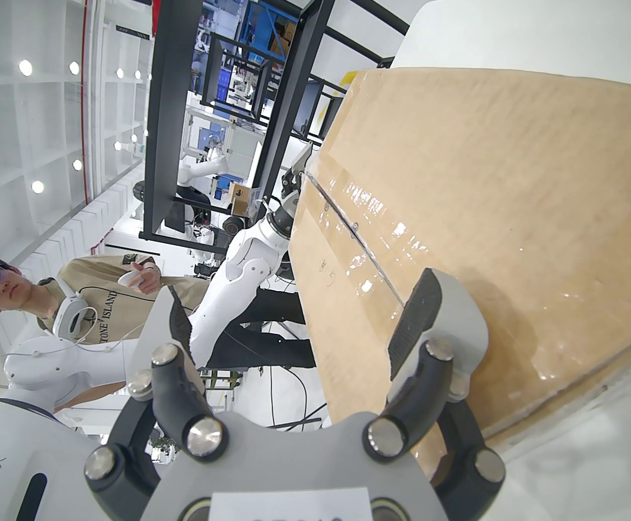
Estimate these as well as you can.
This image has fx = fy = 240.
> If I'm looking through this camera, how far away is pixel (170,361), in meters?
0.072 m from the camera.
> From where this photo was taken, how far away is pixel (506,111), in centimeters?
10.2 cm or so.
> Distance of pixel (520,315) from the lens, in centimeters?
About 8.7 cm.
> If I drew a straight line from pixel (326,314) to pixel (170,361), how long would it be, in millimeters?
Estimated: 153 mm.
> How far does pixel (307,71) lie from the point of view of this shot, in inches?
24.2 in from the camera.
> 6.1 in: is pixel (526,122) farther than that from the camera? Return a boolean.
false
